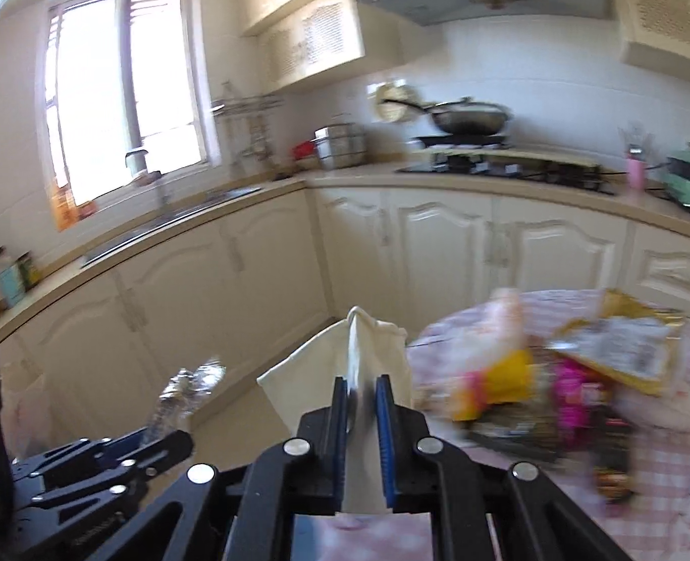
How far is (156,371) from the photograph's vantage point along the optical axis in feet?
3.094

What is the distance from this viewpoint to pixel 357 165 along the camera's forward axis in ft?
5.011

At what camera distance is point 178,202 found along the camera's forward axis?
1376 mm

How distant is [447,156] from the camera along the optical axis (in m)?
1.074

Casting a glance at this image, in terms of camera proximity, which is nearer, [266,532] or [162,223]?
[266,532]

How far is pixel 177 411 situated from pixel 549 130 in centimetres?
144.9

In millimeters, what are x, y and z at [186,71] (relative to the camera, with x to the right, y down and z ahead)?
(-925, -1234, 1337)

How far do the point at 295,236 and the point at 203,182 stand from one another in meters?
0.666

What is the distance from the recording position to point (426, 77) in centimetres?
125.5

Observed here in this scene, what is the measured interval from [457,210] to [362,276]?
0.543 m

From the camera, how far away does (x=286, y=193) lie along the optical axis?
1.229m

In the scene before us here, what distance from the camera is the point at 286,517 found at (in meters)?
0.051

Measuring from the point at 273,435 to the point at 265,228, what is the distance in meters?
0.793

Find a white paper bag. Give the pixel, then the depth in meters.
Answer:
[351,353], 0.130 meters

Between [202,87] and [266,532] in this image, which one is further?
[202,87]

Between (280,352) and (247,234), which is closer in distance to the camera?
(247,234)

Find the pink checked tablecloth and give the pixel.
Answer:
[683,500]

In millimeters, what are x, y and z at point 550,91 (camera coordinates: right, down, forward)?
(828, -813, 899)

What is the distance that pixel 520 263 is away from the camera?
0.813 m
